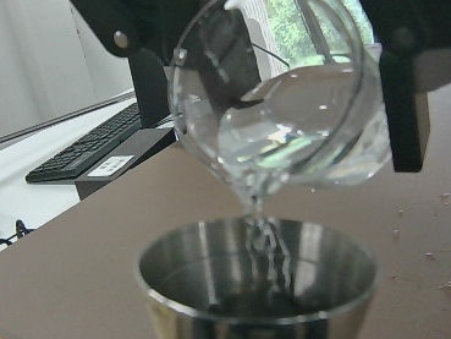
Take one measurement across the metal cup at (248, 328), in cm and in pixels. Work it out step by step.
Actual size ≈ 4.5 cm
Endpoints: (155, 328), (358, 328)
Size in the image = 358 - 155 = 203 px
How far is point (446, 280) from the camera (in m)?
0.465
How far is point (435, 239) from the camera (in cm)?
52.1
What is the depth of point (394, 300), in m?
0.456
